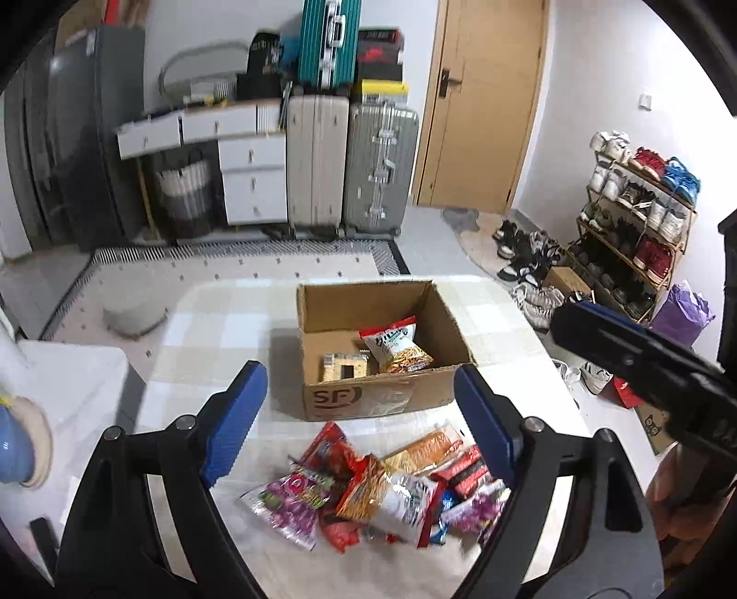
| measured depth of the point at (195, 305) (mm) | 474 |
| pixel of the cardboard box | (378, 396) |
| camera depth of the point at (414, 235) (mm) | 1727 |
